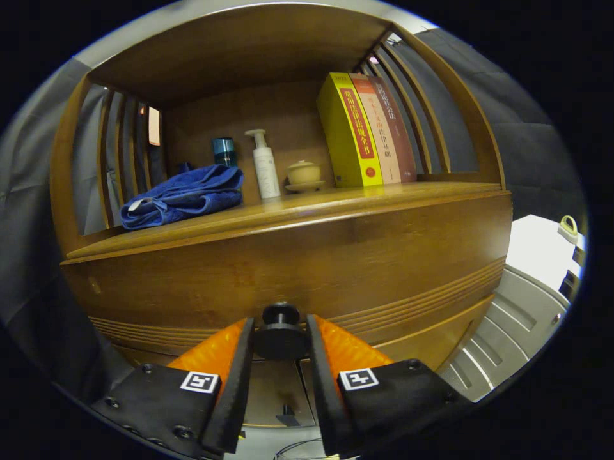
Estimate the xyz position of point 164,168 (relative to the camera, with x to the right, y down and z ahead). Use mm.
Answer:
(-365, -194, 435)

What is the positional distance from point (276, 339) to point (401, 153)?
0.392 metres

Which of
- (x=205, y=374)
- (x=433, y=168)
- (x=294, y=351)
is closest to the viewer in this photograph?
(x=205, y=374)

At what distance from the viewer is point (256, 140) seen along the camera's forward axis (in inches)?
17.68

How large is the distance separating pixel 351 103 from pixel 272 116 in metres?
0.236

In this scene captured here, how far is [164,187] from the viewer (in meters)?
0.266

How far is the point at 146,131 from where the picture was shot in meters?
0.343

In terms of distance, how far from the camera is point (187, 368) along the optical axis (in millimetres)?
66

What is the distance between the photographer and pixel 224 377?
0.066 metres

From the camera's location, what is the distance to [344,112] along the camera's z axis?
328 mm

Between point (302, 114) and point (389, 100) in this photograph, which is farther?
point (302, 114)

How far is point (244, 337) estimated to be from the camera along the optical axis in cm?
10.8

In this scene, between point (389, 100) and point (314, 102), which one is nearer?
point (389, 100)

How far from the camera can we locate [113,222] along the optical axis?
0.239 metres

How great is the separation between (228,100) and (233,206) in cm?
39.0

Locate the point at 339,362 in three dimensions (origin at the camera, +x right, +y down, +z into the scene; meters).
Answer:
(0.019, 0.075, 0.084)

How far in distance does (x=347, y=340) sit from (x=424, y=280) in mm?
97

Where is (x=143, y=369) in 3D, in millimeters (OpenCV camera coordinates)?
(-69, 71, 48)

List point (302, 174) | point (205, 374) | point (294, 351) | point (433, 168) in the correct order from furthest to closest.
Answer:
point (302, 174), point (433, 168), point (294, 351), point (205, 374)

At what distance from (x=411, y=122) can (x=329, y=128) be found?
0.201 meters

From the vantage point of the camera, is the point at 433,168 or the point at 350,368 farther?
the point at 433,168

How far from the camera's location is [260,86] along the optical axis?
0.442 metres

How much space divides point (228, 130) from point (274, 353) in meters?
0.554
